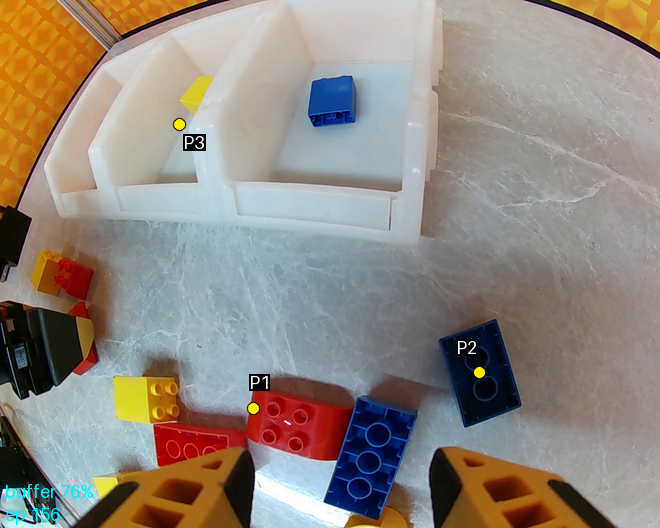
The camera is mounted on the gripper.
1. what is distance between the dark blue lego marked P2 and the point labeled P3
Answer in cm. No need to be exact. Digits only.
32
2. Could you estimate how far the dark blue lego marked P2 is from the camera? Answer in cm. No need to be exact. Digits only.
16
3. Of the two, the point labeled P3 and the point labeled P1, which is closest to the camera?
point labeled P1
